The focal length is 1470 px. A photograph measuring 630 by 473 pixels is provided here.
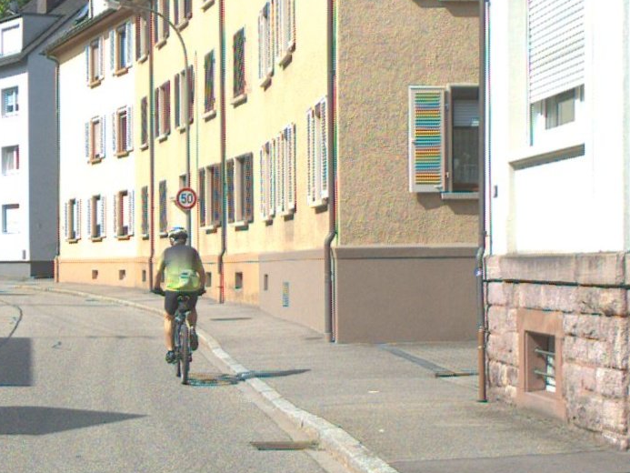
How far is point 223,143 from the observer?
37181mm

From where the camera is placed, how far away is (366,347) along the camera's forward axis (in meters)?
21.6

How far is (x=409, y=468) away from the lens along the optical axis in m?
9.72

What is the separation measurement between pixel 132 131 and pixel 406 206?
29.9 m

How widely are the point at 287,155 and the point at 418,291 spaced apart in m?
7.40

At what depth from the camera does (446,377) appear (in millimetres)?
17665

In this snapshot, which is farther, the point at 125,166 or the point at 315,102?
the point at 125,166

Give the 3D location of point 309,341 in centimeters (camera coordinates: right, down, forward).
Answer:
(-9, 153, 2274)

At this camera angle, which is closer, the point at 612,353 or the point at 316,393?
the point at 612,353

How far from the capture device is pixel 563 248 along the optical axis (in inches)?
470

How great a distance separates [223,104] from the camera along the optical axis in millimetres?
37121

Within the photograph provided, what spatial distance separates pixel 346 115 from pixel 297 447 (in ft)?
37.2

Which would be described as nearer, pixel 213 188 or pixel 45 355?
pixel 45 355

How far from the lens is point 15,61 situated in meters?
71.2

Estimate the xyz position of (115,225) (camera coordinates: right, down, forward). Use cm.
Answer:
(-729, -39, 5329)

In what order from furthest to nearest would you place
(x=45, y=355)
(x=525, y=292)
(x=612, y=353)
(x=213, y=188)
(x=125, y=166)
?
(x=125, y=166), (x=213, y=188), (x=45, y=355), (x=525, y=292), (x=612, y=353)

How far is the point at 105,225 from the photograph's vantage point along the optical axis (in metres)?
54.4

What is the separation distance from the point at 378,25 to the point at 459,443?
41.2 ft

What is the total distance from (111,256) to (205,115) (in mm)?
15767

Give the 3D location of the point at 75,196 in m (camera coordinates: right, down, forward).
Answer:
(-9.57, -1.53, 58.49)

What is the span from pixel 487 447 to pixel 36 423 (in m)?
4.30

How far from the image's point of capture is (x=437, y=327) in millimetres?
22507

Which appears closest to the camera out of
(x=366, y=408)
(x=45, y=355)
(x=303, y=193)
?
(x=366, y=408)
